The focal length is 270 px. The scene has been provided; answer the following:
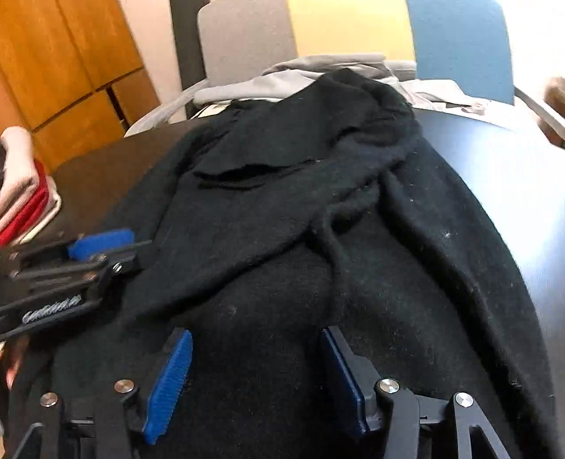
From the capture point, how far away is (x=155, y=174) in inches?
10.07

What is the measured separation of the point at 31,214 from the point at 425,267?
20.19 inches

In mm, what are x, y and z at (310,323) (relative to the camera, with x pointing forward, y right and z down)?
(133, 15, 48)

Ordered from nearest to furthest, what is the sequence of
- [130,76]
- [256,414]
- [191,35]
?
1. [256,414]
2. [191,35]
3. [130,76]

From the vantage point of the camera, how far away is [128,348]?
132 millimetres

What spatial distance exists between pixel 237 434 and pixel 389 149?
22.9cm

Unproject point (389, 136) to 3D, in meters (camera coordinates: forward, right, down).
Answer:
(0.221, 0.097, -0.085)

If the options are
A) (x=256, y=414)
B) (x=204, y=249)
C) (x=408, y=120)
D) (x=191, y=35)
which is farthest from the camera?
(x=191, y=35)

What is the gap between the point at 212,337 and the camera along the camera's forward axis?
0.436 ft

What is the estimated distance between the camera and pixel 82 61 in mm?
828

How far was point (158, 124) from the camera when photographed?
75.8 centimetres

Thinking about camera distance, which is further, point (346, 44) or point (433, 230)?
point (346, 44)

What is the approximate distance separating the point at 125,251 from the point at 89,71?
131.5 centimetres

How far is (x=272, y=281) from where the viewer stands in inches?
5.97

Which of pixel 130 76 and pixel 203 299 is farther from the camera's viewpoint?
pixel 130 76

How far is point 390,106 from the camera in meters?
0.236

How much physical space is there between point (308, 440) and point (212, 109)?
86.3 centimetres

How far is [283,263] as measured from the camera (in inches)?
6.38

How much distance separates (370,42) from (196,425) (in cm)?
97.6

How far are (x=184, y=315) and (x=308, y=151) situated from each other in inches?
6.84

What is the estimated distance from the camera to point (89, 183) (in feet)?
1.284

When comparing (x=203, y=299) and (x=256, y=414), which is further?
(x=203, y=299)

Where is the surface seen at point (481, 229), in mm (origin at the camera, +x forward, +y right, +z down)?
(158, 144, -5)
